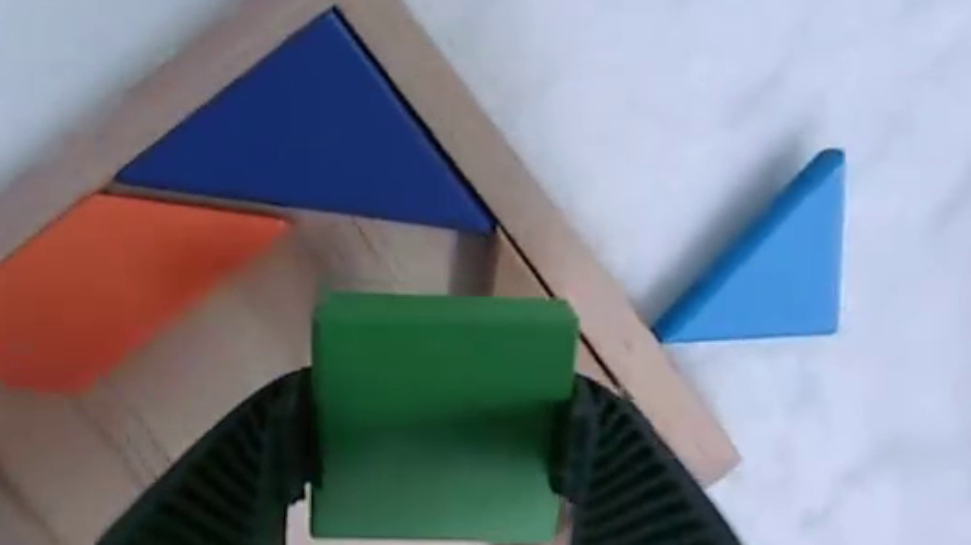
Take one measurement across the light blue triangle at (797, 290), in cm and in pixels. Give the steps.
True size ≈ 2.7 cm
Edge pixels: (738, 231), (837, 330)
Apparent size = √((837 − 738)² + (330 − 231)²) = 140 px
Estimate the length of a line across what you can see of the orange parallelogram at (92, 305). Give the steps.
True size ≈ 2.6 cm
Edge pixels: (39, 234), (129, 354)
Apparent size = √((129 − 39)² + (354 − 234)²) = 150 px
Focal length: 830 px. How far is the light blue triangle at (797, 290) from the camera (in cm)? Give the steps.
Distance = focal length × true size ÷ apparent size = 830 × 2.7 ÷ 140 = 16.0 cm
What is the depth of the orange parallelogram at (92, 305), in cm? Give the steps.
Distance = focal length × true size ÷ apparent size = 830 × 2.6 ÷ 150 = 14.4 cm
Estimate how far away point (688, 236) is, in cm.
16.8
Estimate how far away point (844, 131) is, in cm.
17.0
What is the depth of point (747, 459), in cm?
17.2
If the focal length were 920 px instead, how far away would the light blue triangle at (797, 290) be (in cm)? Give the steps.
Distance = focal length × true size ÷ apparent size = 920 × 2.7 ÷ 140 = 17.7 cm
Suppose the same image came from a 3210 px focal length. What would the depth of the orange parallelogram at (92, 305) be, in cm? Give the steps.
Distance = focal length × true size ÷ apparent size = 3210 × 2.6 ÷ 150 = 55.6 cm
